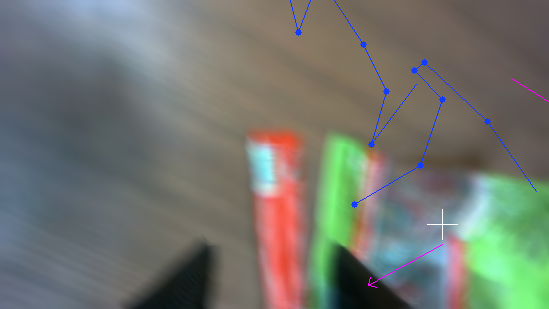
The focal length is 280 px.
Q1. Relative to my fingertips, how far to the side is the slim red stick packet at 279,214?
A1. Right 0.005 m

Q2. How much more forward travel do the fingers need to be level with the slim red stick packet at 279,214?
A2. 0.095 m

